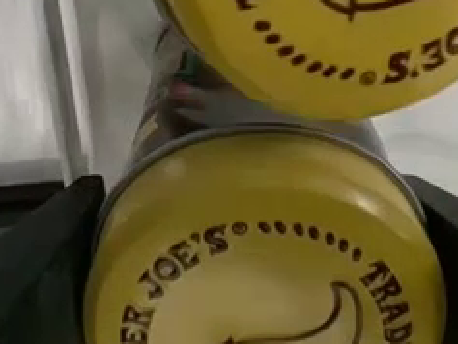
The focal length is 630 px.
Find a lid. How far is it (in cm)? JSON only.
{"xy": [267, 292], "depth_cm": 7.7}
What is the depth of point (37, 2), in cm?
17.2
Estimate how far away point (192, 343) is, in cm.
7.9
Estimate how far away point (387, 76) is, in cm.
6.7
